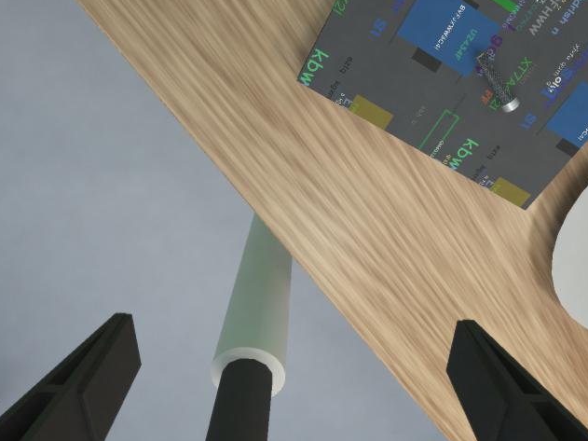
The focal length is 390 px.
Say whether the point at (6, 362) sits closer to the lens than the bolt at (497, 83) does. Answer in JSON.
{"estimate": false}
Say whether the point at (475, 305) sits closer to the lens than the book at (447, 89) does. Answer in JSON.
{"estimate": false}
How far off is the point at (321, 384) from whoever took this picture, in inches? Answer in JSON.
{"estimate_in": 59.1}
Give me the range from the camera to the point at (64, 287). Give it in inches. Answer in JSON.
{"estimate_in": 52.6}
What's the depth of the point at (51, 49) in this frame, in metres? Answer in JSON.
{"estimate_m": 1.010}
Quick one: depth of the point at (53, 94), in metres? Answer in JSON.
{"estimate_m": 1.059}
